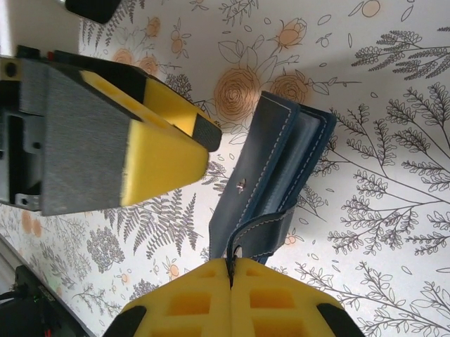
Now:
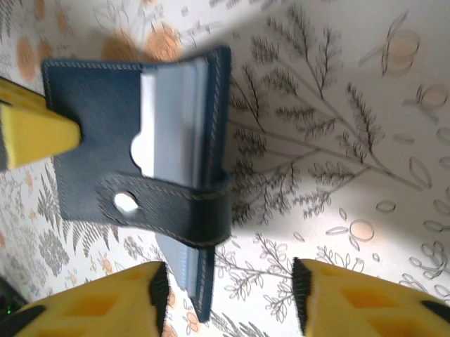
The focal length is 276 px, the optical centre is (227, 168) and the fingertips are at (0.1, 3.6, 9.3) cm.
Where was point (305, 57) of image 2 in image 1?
[441, 126]
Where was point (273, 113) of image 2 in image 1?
[400, 164]
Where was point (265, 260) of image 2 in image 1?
[366, 287]
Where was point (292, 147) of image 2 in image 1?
[414, 195]
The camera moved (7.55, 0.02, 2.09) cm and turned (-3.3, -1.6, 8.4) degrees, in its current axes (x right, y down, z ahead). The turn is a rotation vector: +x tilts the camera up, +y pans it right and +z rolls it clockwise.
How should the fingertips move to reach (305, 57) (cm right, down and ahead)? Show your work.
In image 1: (441, 126)
Lens distortion: small
Without the rotation = (441, 126) rotated by (3.3, 1.6, -8.4) degrees = (447, 76)
Disparity in x = 447 - 305 = 142 px
Pixels from centre = 447 - 227 = 220 px
Depth = (focal length * move right - pixels from centre * move ahead) / disparity = (276 * 7.55 - 220 * 2.09) / 142 = (2083.8 - 459.8) / 142 = 1624 / 142 = 11.4 cm
Right of the camera = (x - centre x) * depth / focal length = (305 - 227) * 11.4 / 276 = 3.2 cm
Down from the camera = (y - centre y) * depth / focal length = (57 - 168) * 11.4 / 276 = -4.6 cm
From the fingertips = (right, down, depth) - fingertips = (3.2, -4.6, 11.4) - (0.1, 3.6, 9.3) = (3.1, -8.2, 2.1) cm
Would closing now pinch that exact spot? no
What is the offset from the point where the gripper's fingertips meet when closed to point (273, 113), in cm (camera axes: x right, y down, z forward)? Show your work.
In image 1: (400, 164)
Lens distortion: small
Without the rotation = (400, 164) rotated by (3.3, 1.6, -8.4) degrees = (408, 121)
Disparity in x = 408 - 273 = 135 px
Pixels from centre = 408 - 227 = 181 px
Depth = (focal length * move right - pixels from centre * move ahead) / disparity = (276 * 7.55 - 181 * 2.09) / 135 = (2083.8 - 378.29) / 135 = 1705.51 / 135 = 12.6 cm
Right of the camera = (x - centre x) * depth / focal length = (273 - 227) * 12.6 / 276 = 2.1 cm
Down from the camera = (y - centre y) * depth / focal length = (113 - 168) * 12.6 / 276 = -2.5 cm
From the fingertips = (right, down, depth) - fingertips = (2.1, -2.5, 12.6) - (0.1, 3.6, 9.3) = (2.0, -6.1, 3.3) cm
Would closing now pinch that exact spot? no
